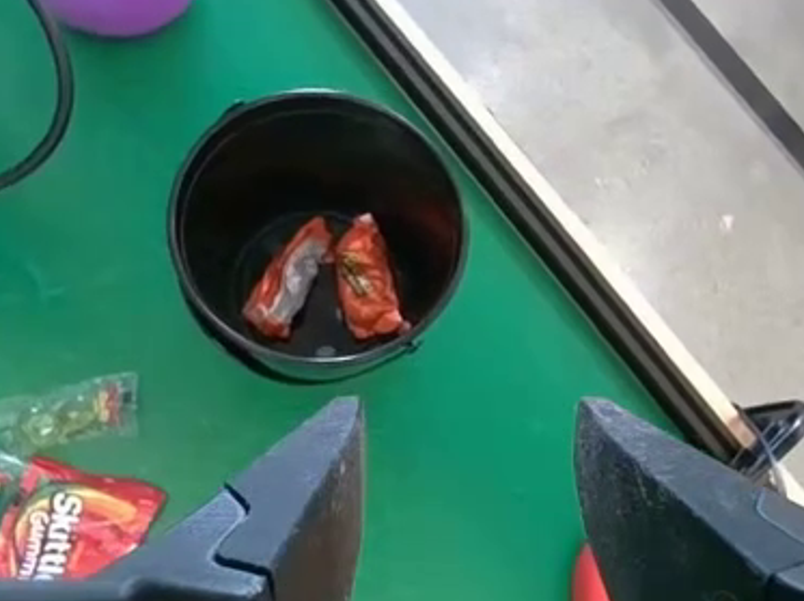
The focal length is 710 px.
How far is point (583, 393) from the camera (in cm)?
46.8
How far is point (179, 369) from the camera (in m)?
0.43
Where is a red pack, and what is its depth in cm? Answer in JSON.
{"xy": [76, 524], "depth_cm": 38.5}
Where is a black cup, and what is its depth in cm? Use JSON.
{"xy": [307, 154], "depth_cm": 40.6}
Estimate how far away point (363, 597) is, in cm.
41.2
